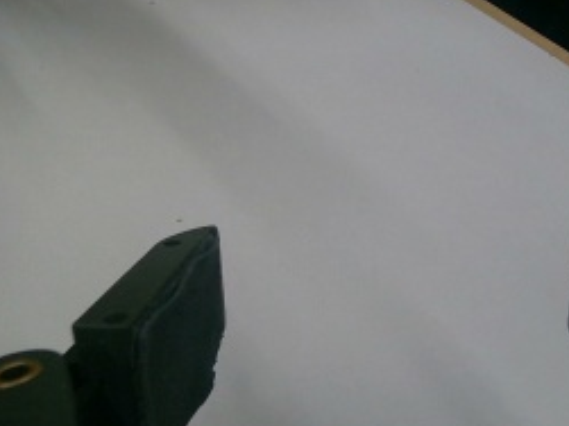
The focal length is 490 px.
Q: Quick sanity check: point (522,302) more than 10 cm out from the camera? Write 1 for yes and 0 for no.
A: 1
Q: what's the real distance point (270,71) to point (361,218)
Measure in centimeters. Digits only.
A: 11.8
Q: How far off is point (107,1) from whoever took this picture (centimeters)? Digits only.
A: 30.6
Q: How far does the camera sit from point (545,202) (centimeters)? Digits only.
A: 24.2
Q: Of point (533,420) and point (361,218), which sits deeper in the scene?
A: point (361,218)
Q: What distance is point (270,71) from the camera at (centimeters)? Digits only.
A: 28.5
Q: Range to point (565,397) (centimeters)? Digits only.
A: 16.1
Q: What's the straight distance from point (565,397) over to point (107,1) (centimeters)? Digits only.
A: 31.2
